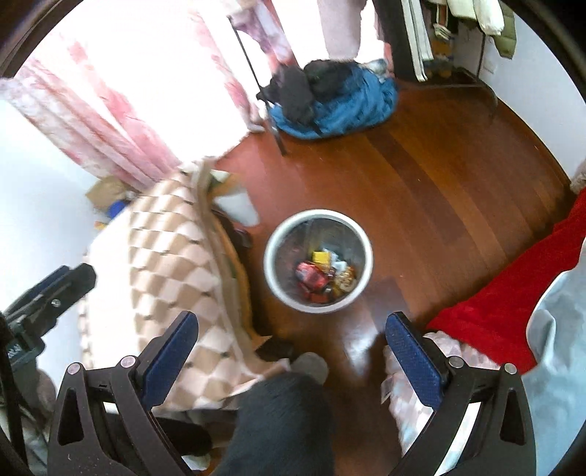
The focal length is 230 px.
the round white-rimmed trash bin at x=310, y=230 measured width = 26 cm.
